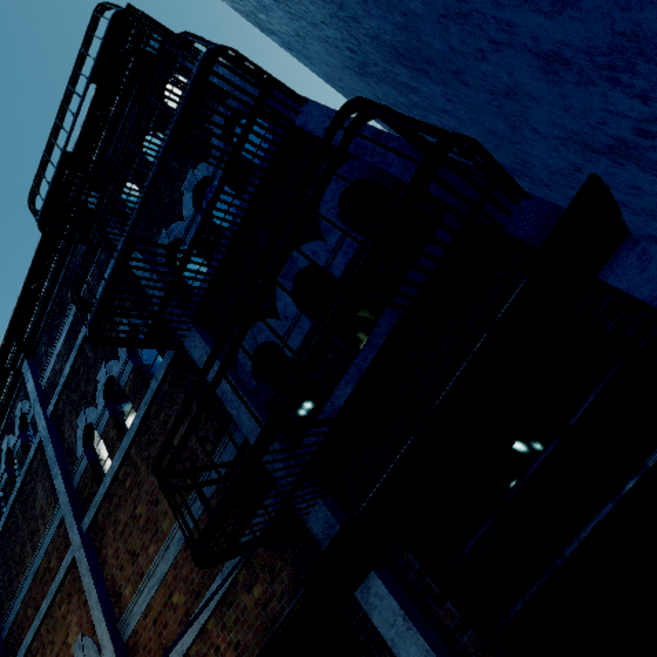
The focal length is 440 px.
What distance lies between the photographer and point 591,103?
4854 millimetres

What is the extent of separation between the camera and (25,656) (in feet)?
25.7

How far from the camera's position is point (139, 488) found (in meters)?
6.15

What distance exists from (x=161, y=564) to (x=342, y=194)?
16.3 ft

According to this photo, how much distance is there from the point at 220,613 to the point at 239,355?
2.72 metres

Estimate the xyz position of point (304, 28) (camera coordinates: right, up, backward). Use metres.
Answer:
(-0.47, 5.68, -7.77)

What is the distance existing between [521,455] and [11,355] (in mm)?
10035

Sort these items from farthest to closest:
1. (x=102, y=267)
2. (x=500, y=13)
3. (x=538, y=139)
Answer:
(x=102, y=267) > (x=538, y=139) > (x=500, y=13)

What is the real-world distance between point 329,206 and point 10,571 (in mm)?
9696

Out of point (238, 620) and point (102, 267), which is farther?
point (102, 267)

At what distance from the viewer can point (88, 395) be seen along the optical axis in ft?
24.3

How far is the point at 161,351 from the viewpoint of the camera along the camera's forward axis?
613cm

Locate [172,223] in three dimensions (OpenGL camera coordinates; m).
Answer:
(-2.33, 1.58, -6.28)

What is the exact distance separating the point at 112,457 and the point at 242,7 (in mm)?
9105

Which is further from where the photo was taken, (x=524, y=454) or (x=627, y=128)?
(x=627, y=128)

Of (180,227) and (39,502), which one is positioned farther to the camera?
(39,502)

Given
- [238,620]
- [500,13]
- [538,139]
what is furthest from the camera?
[538,139]

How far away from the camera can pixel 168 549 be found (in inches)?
220

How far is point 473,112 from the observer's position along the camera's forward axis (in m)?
7.42

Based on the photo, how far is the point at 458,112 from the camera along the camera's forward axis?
25.9ft

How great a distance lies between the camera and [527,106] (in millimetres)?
5913

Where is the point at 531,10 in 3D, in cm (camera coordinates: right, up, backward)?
(175, 278, -368)

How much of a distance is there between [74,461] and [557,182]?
34.8 ft
